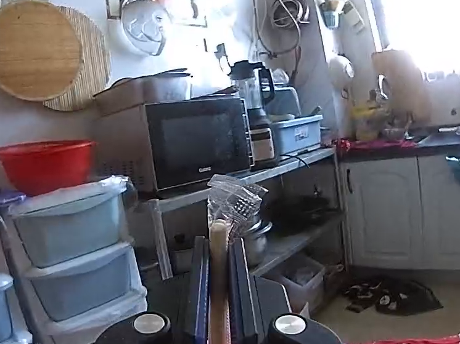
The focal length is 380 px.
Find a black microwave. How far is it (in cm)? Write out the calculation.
Location: (164, 144)
Edges: (165, 102), (181, 187)
Apparent span = √((181 − 165)² + (187 − 102)²) = 86 px
Physical span ≈ 26.2 cm
Depth = focal length × physical span ÷ apparent span = 380 × 26.2 ÷ 86 = 115.8 cm
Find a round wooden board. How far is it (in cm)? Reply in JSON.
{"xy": [30, 45], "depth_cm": 112.5}
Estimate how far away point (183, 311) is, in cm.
8.5
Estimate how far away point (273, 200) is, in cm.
206.6
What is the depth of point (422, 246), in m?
1.663
